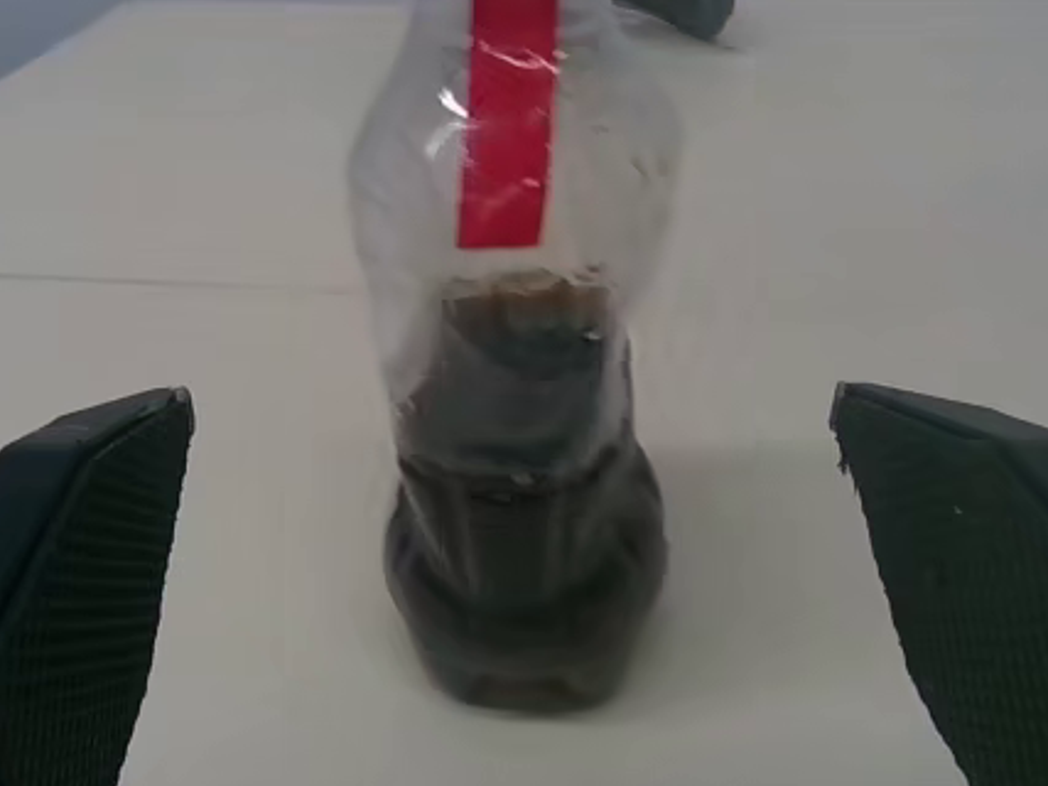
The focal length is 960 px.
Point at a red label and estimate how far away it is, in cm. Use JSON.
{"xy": [504, 185], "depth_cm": 13.8}
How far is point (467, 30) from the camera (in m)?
0.13
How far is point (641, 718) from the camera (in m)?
0.18
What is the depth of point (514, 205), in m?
0.14
